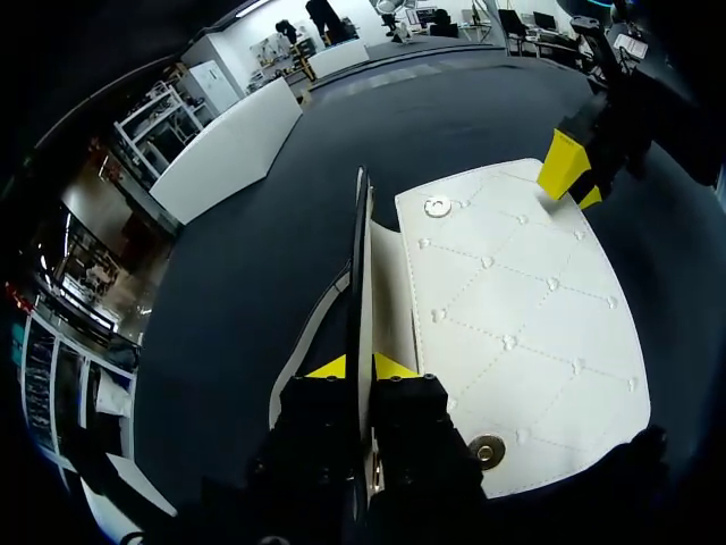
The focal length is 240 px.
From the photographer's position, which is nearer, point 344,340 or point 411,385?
point 411,385

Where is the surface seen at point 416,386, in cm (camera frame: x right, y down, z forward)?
(2.0, 4.3, 8.1)

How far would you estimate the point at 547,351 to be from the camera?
0.117 m

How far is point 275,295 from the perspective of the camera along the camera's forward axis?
243 millimetres

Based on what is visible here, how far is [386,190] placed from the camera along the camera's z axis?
0.879 ft

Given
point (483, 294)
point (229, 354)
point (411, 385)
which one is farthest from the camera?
point (229, 354)

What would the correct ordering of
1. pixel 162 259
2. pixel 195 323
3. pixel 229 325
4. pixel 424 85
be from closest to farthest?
1. pixel 229 325
2. pixel 195 323
3. pixel 424 85
4. pixel 162 259

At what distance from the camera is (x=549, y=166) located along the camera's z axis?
11.0cm

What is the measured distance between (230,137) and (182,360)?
1.246 feet

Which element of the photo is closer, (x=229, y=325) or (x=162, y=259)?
(x=229, y=325)

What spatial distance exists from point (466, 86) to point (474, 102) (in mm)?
115

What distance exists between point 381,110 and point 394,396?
507 millimetres

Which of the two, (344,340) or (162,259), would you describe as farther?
(162,259)

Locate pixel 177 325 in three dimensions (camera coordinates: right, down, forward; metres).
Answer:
(-0.296, 0.087, 0.293)

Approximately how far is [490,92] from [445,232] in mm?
413

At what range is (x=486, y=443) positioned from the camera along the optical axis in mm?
97

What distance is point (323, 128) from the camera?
0.461m

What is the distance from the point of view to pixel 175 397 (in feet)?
0.718

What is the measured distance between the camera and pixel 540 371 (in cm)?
11.3

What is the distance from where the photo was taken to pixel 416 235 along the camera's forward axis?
20.8 cm

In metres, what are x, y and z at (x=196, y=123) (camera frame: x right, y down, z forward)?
(-2.683, -2.390, 2.639)

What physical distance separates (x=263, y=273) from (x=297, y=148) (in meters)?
0.317

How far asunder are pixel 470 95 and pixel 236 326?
55.8cm
